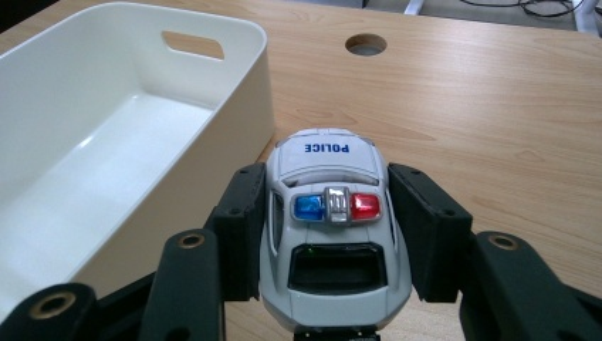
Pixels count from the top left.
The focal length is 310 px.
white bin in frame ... True.
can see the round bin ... False.
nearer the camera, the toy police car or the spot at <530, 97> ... The toy police car.
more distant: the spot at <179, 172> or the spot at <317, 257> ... The spot at <179, 172>.
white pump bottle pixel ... White pump bottle not found.
